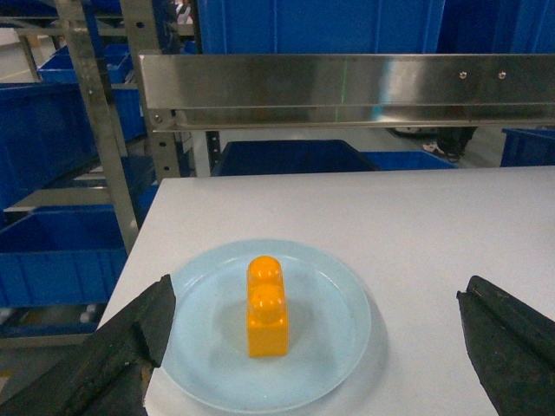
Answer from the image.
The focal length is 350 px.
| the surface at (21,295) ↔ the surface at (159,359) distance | 1.075 m |
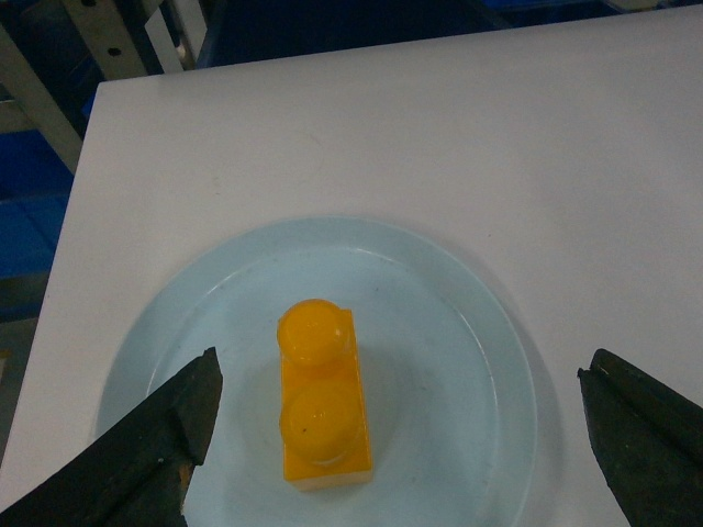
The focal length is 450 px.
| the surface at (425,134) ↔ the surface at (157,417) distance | 0.269 m |
